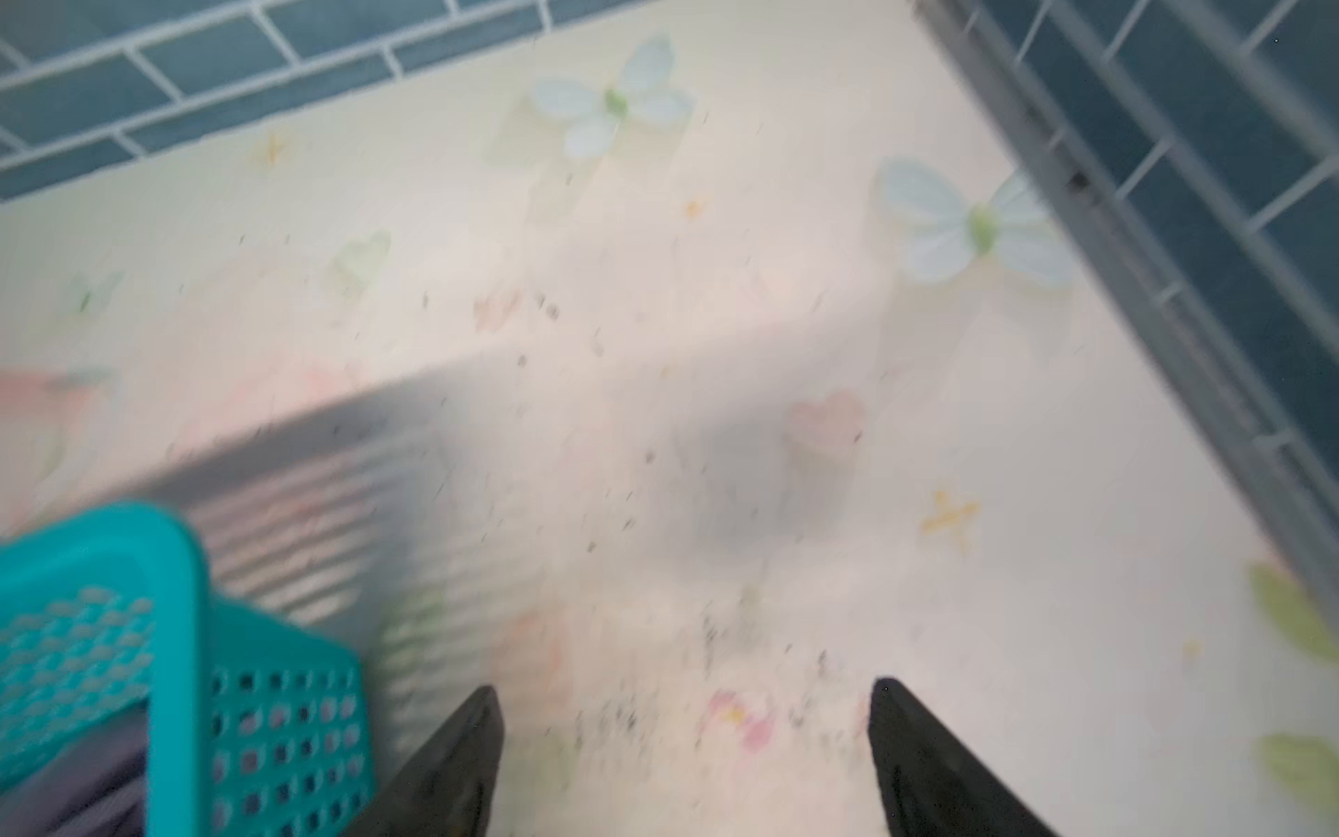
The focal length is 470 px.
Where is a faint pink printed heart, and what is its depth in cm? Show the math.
Location: (825, 425)
Edge pixels: (794, 404), (862, 434)
Size in pixels = sqrt((862 - 794)**2 + (434 - 404)**2) = 74 px
True size ~ 3.6 cm
Depth = focal length * true size / size in pixels = 470 * 3.6 / 74 = 22.9 cm
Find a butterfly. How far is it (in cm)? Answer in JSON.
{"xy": [639, 100], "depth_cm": 33.3}
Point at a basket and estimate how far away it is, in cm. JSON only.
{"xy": [197, 649], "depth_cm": 12.3}
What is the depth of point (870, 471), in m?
0.228
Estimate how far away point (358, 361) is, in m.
0.281
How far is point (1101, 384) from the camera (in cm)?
23.2
